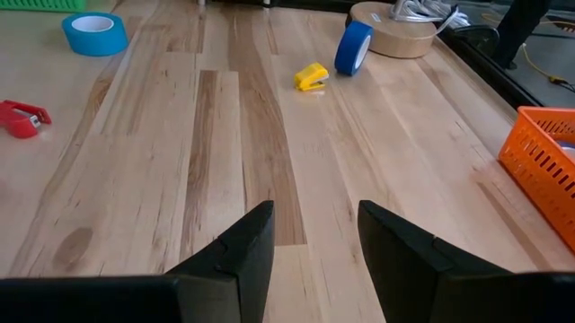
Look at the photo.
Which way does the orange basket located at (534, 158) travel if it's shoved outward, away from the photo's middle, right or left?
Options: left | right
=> right
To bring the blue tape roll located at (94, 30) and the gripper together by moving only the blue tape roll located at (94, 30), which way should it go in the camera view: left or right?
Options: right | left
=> right
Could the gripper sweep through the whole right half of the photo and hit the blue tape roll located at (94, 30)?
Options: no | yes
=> no
